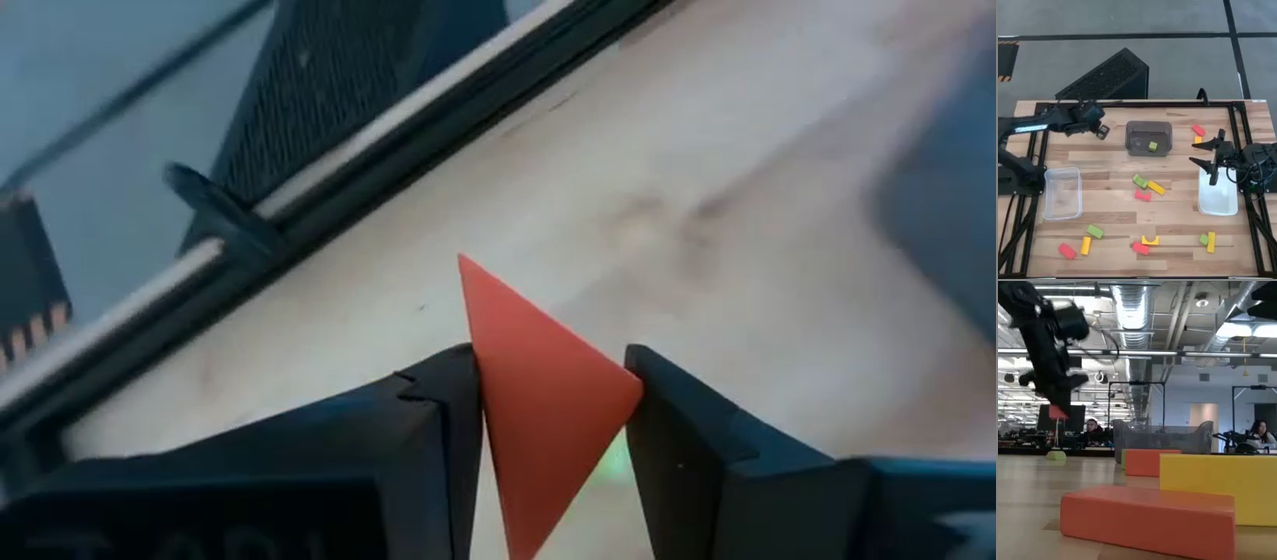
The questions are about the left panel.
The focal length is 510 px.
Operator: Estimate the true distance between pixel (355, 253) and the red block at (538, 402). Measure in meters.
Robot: 0.182
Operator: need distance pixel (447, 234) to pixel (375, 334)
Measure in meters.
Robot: 0.059
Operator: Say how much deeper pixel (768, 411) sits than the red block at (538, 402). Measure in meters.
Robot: 0.105
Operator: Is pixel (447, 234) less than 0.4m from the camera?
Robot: Yes
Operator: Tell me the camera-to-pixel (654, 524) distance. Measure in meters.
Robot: 0.085
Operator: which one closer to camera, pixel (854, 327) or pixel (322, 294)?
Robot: pixel (854, 327)
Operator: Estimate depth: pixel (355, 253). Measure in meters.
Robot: 0.248
